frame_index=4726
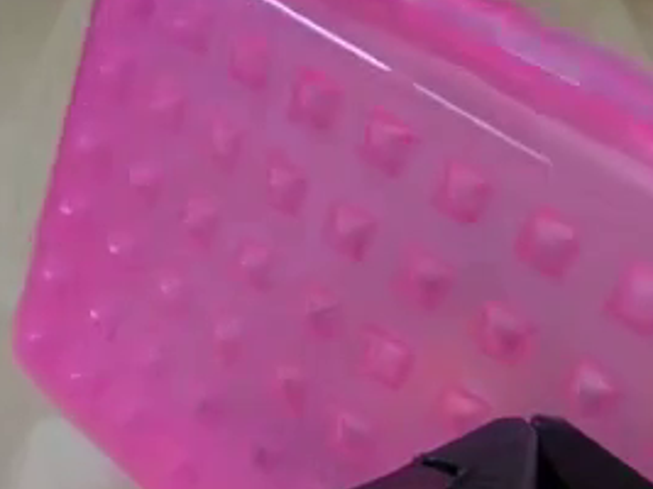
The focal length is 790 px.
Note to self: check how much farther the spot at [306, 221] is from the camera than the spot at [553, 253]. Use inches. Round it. 1 in
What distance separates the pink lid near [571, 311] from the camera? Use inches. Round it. 4 in
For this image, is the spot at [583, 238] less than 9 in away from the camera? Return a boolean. true
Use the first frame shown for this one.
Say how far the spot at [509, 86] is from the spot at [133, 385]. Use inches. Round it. 4 in
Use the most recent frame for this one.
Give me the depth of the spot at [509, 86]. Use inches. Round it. 5 in
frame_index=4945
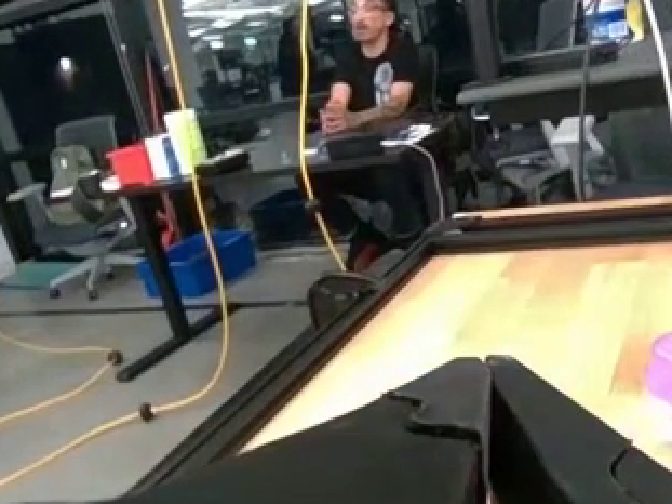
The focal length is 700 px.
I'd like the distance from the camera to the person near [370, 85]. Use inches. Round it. 103 in
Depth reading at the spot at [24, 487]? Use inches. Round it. 93 in
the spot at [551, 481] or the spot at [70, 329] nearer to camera the spot at [551, 481]
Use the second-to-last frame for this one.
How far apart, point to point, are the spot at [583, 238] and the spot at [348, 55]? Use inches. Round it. 2 in
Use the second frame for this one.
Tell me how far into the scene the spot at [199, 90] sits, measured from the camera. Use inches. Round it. 169 in
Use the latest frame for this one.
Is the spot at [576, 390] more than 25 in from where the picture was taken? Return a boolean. false
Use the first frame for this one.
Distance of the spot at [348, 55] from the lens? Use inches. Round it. 5 in
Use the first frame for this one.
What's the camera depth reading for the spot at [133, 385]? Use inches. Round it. 6 in
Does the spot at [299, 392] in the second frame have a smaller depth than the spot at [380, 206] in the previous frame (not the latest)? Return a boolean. false
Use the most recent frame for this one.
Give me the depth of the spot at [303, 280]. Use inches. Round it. 150 in
